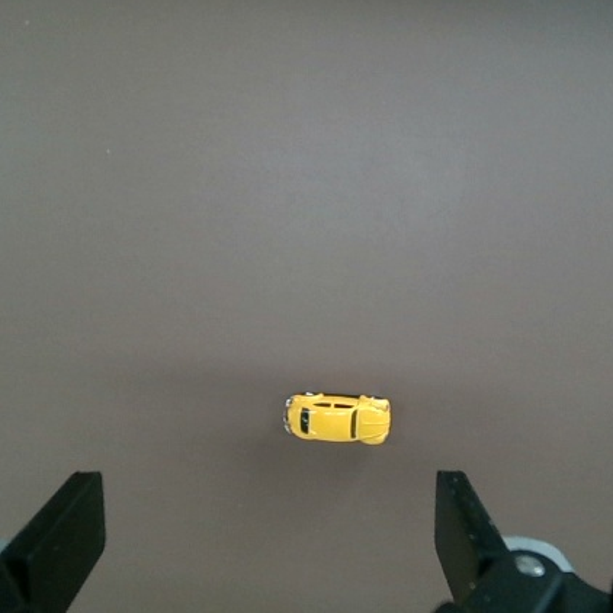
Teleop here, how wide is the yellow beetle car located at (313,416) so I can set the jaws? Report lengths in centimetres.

4.6cm.

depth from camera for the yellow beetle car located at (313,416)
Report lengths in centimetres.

56.9cm.

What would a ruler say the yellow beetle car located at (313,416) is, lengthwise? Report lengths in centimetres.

10.9cm.

